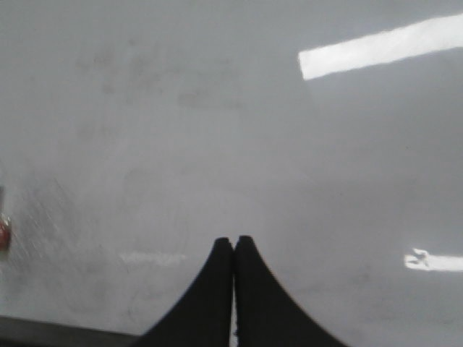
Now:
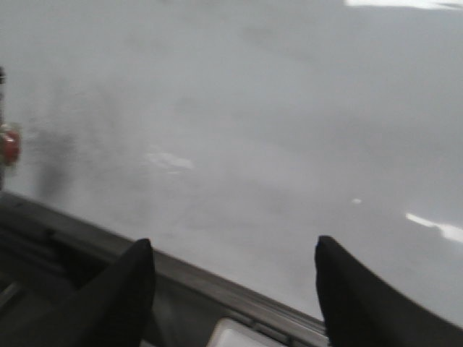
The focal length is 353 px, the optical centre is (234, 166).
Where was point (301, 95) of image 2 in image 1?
[232, 138]
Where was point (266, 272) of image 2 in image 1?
hidden
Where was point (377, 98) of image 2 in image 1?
[297, 123]
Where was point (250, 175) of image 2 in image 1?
[204, 225]
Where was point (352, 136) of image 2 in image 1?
[286, 162]
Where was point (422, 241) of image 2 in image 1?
[378, 243]
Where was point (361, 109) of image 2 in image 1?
[286, 136]
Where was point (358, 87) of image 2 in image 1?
[279, 119]
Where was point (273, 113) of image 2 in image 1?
[212, 162]
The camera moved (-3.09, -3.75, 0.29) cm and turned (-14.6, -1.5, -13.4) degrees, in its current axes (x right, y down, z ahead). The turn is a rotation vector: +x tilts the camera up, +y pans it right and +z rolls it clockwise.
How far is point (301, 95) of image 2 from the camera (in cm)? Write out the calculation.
Match in image 1: (232, 138)
Lens distortion: small
With the camera's turn undone = (232, 138) rotated by (14.6, 1.5, 13.4) degrees = (259, 46)
Shift in y = 46 - 95 = -49 px
Pixels from centre = 46 - 166 = -120 px
Depth = (focal length * move down - pixels from centre * move ahead) / shift = (353 * (-3.75) - (-120) * 0.29) / (-49) = (-1323.75 - (-34.8)) / (-49) = -1288.95 / (-49) = 26.3 cm
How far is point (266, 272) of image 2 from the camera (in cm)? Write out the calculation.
Match in image 1: hidden, so can't triangulate
Depth by eye: about 27.5 cm
